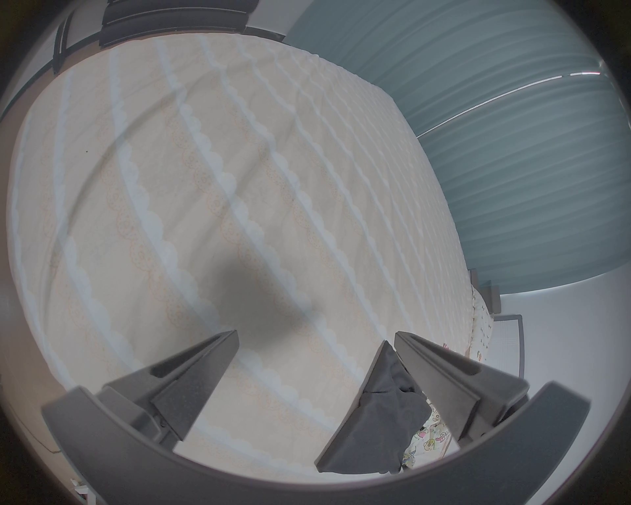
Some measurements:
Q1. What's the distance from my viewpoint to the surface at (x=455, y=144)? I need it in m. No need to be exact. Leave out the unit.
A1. 0.88

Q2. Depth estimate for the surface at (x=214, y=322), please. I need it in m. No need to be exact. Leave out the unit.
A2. 0.12

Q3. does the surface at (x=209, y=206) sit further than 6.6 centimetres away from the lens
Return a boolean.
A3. true

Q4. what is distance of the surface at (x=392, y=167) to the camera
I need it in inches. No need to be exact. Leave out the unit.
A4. 16

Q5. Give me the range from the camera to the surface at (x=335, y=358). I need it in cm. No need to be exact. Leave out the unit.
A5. 19

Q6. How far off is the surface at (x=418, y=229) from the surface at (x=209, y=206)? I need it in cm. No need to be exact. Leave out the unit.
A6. 47

